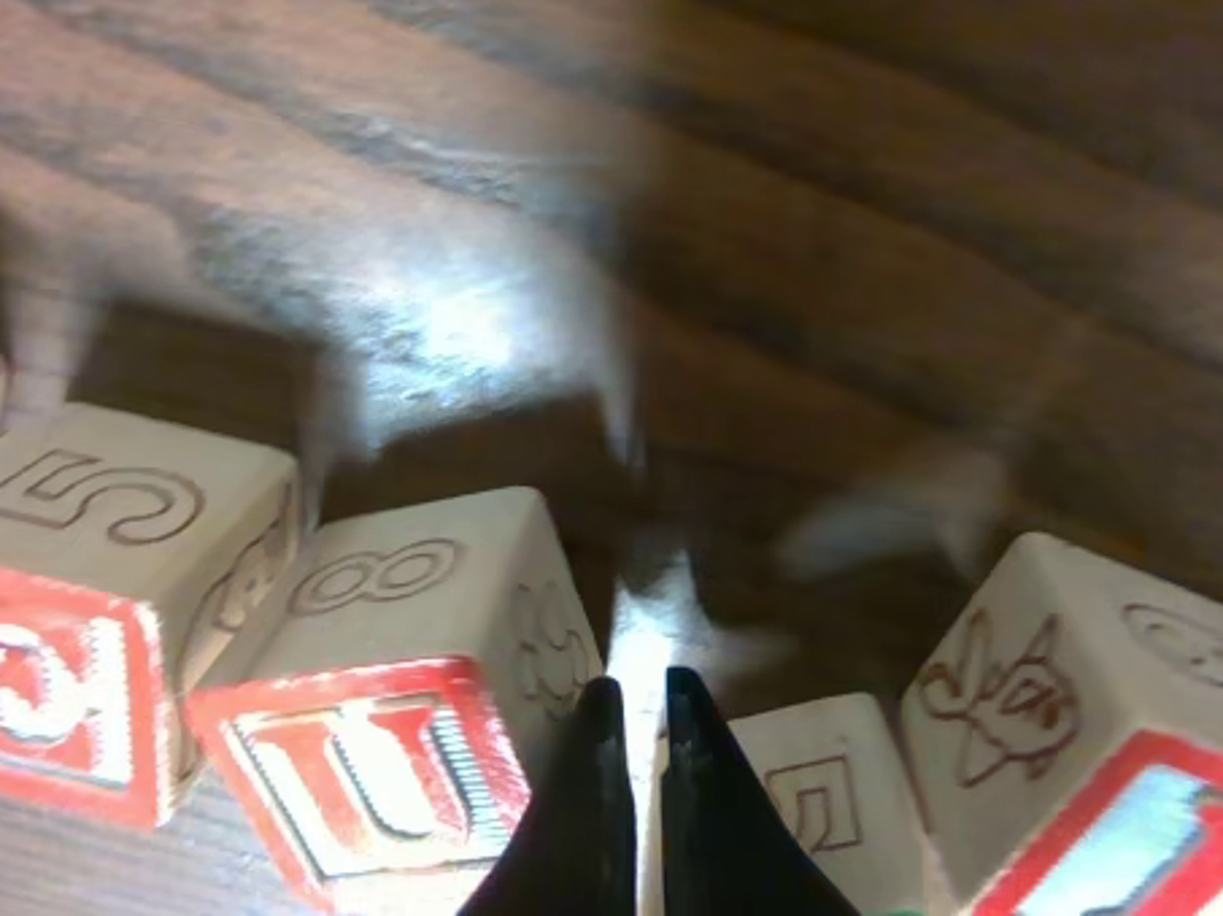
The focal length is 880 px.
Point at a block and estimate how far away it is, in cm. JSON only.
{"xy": [66, 582], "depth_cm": 7.7}
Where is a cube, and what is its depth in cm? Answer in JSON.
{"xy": [376, 741], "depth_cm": 8.0}
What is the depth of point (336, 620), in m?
0.085
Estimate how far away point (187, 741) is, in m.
0.087
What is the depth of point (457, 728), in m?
0.079
